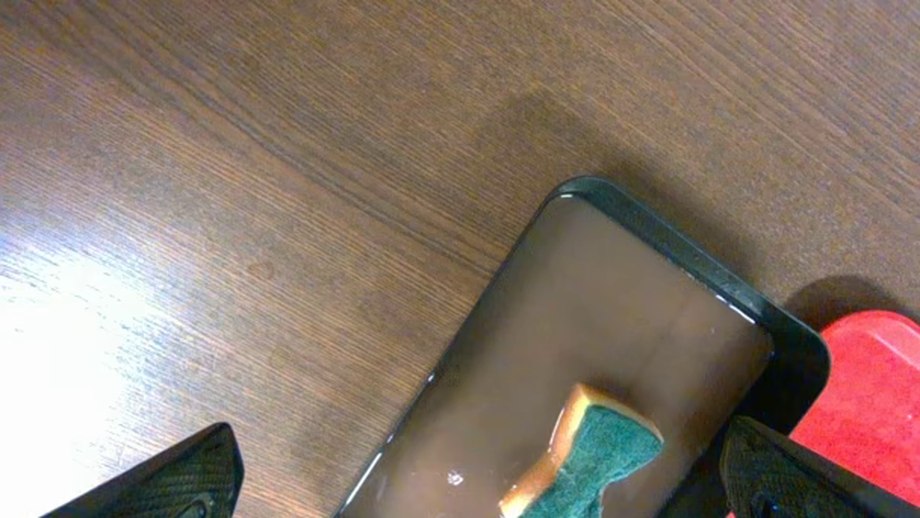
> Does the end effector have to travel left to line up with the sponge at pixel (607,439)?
No.
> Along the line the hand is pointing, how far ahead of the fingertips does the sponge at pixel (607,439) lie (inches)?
5.3
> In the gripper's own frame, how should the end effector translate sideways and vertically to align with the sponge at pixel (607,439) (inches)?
2.7 to the right, 5.2 down
